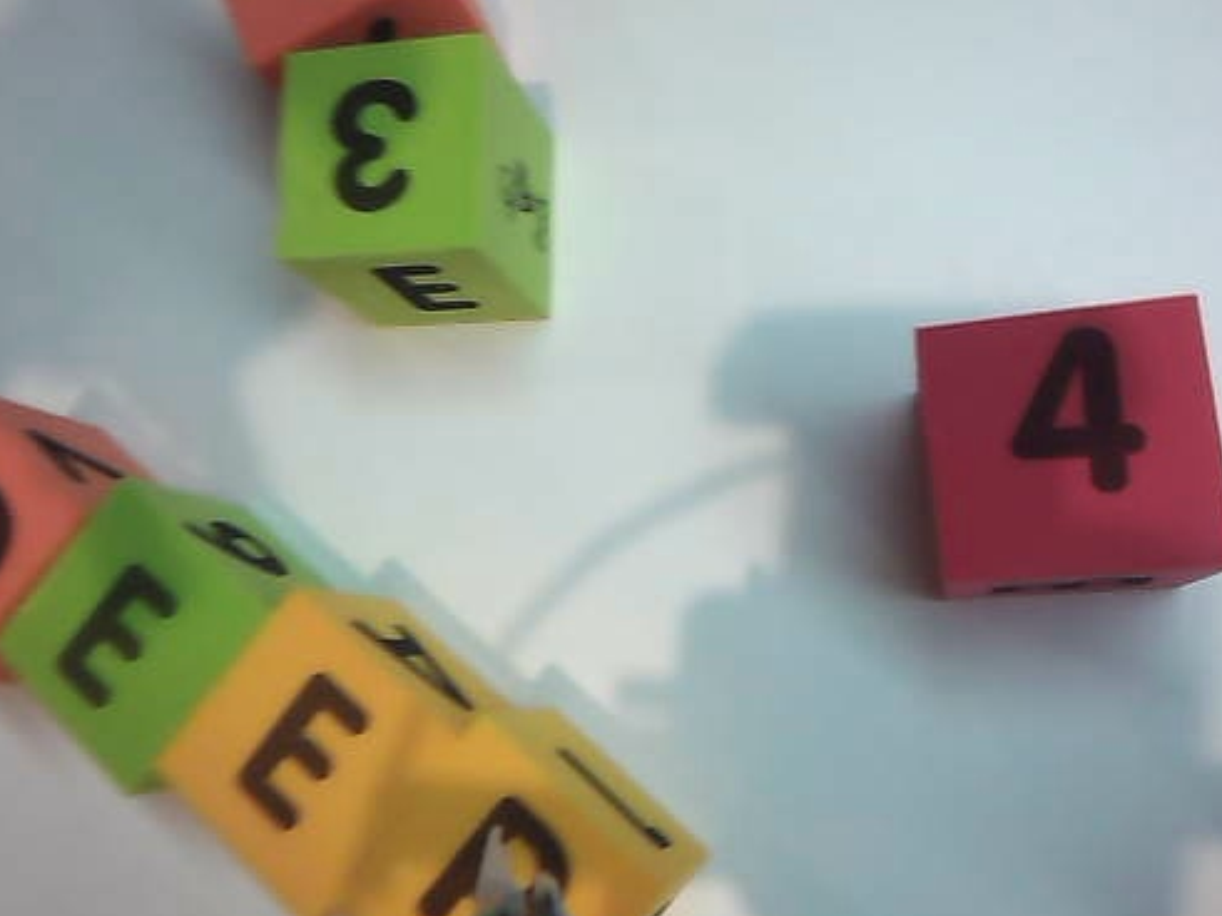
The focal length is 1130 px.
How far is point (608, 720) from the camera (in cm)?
27.4
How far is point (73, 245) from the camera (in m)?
0.33
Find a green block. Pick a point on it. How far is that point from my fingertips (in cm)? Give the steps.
Where the fingertips would meet: at (523, 912), depth ≈ 9.6 cm
Green block: at (411, 145), depth ≈ 25.3 cm
Forward = object depth - fingertip depth = 25.3 - 9.6 = 15.7 cm
Right of the fingertips ≈ -4.0 cm
Down from the fingertips ≈ -11.0 cm
Total distance = sqrt(forward^2 + right^2 + down^2) = sqrt(15.7^2 + (-4.0)^2 + (-11.0)^2) = 19.6 cm
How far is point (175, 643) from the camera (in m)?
0.25
